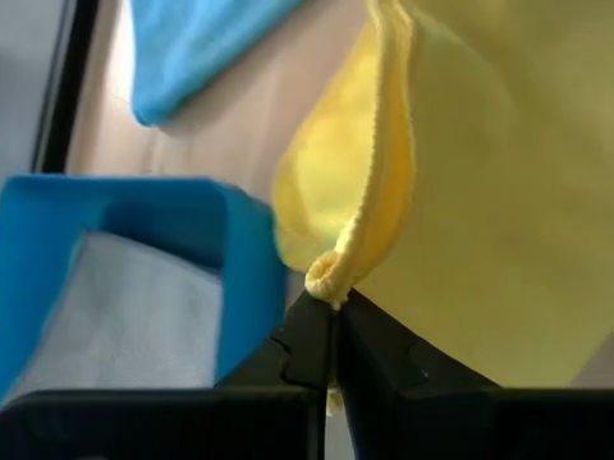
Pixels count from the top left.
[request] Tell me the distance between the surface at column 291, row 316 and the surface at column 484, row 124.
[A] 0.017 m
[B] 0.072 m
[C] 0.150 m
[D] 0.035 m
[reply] C
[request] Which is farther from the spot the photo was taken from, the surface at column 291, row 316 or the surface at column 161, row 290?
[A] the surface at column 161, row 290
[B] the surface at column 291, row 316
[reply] A
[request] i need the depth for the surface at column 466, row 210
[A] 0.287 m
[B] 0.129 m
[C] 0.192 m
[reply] C
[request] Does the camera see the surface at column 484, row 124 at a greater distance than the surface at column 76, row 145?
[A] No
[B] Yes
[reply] A
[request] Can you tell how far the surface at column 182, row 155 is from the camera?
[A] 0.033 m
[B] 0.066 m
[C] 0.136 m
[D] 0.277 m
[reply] D
